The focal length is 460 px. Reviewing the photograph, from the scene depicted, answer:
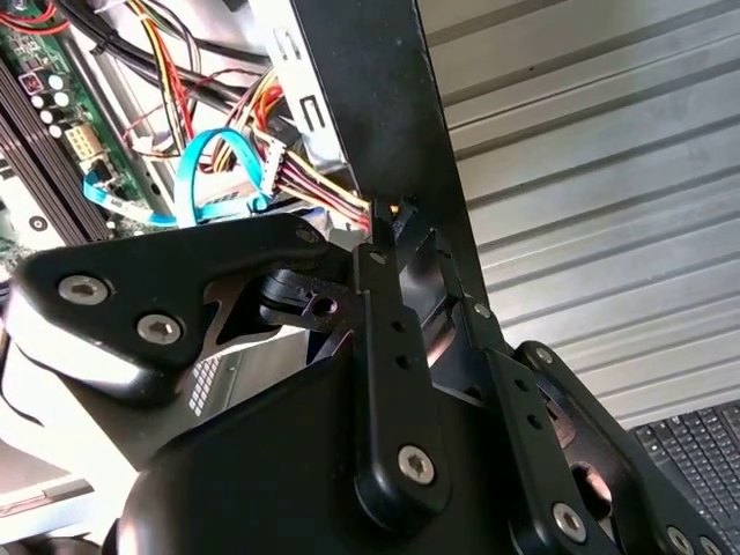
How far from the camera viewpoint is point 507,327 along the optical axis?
0.41 m

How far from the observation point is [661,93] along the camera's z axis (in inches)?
12.65

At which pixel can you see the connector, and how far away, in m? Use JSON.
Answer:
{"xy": [387, 219], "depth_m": 0.146}

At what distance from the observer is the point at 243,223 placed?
10.5 cm

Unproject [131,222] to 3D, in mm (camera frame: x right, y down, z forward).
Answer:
(-168, -37, 322)

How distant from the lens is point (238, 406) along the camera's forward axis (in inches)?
2.77

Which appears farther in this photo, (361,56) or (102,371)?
(361,56)

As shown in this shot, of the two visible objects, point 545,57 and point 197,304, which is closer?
point 197,304

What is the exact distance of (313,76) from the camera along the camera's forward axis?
0.15 meters

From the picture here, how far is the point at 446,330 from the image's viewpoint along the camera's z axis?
123 millimetres

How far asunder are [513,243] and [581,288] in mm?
80

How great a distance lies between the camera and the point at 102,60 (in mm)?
286

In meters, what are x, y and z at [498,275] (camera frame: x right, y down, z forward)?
(0.110, 0.000, 0.385)

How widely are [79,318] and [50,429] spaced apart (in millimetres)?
21

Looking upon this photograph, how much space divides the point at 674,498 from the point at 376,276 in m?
0.08

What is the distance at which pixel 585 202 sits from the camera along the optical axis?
35.8 cm

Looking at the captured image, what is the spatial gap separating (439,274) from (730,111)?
33.3 cm

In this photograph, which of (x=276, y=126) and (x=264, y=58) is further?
(x=264, y=58)
